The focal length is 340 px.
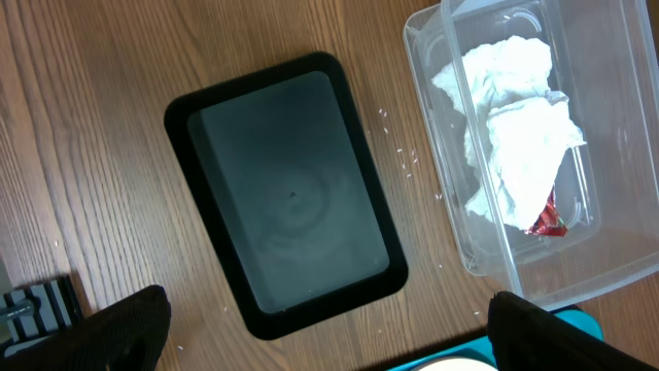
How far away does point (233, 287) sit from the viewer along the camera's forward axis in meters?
0.380

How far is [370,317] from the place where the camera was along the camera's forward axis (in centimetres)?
41.4

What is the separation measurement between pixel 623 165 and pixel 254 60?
1.396 ft

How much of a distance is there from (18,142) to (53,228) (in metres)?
0.097

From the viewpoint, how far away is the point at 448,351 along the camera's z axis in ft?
1.392

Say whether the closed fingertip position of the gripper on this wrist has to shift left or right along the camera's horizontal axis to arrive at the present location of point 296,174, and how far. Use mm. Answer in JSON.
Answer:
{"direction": "left", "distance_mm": 39}

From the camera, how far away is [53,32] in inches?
13.54

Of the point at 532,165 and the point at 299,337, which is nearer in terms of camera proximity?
the point at 532,165

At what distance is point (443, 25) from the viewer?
0.291m

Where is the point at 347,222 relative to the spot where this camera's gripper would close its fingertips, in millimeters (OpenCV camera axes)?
(21, 8, 302)

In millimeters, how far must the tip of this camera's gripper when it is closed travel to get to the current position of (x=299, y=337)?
348

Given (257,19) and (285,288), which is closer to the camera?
(257,19)

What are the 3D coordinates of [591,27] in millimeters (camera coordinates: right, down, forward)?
(288, -176, 365)

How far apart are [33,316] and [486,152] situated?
51.5 cm

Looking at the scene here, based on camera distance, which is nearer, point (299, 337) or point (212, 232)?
point (212, 232)

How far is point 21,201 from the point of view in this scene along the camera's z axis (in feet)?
1.168

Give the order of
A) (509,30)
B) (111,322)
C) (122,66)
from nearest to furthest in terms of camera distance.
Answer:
1. (111,322)
2. (122,66)
3. (509,30)

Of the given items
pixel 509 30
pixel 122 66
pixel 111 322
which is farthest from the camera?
pixel 509 30

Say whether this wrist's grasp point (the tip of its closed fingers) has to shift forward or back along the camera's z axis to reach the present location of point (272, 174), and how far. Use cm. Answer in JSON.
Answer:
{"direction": "forward", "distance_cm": 28.7}

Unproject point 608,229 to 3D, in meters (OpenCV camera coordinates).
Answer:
(0.342, 0.052, 0.407)

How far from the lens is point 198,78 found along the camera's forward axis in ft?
1.193

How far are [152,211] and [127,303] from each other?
33.0 cm

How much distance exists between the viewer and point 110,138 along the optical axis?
0.360m

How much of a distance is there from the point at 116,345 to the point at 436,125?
382 mm

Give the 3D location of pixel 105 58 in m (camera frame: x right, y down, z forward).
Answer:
(-0.239, -0.136, 0.351)

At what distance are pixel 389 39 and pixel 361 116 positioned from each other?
9.4cm

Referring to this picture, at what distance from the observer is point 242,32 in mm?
364
